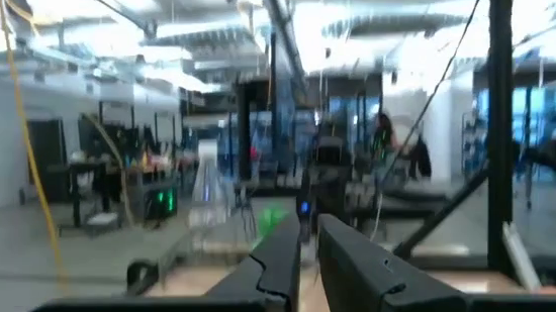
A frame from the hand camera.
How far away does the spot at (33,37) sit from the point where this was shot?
Its depth is about 4.40m.
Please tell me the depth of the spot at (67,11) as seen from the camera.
Estimated at 4.18m.
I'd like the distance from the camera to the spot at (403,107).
The camera is 4.33m from the spot at (403,107).
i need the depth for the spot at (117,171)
It's about 4.49m away.
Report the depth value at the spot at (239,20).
Close to 4.36m.
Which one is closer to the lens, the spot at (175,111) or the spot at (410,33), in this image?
The spot at (410,33) is the nearer one.
